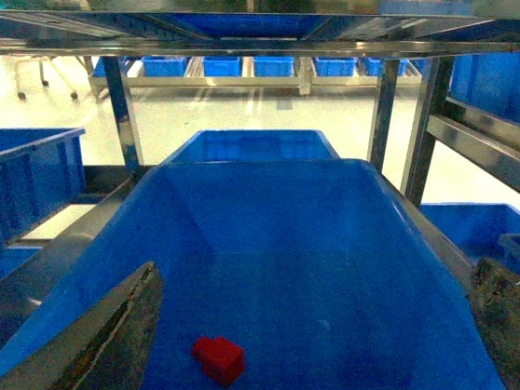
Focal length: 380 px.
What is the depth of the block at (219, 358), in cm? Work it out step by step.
Real span ≈ 6.3 cm
Opposite edges: (195, 342), (241, 373)
Apparent span = √((241 - 195)² + (373 - 342)²) = 55 px
Depth = focal length · real span / apparent span = 380 · 6.3 / 55 = 43.5 cm
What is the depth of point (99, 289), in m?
0.347
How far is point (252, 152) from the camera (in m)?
1.039
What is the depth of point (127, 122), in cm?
96.8
